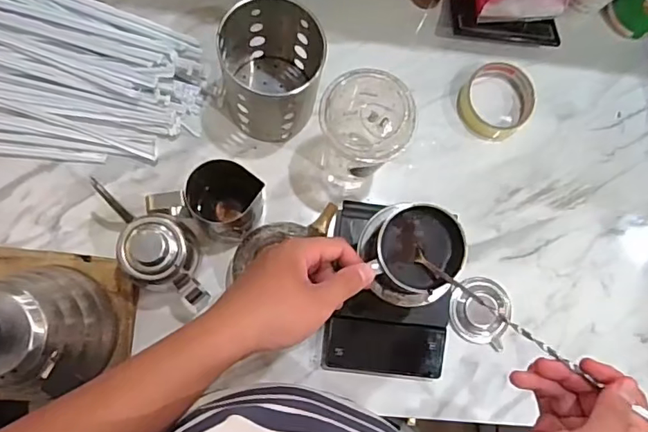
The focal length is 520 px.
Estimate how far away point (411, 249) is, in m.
0.428
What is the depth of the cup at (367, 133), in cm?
54.2
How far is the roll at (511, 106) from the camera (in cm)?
62.1
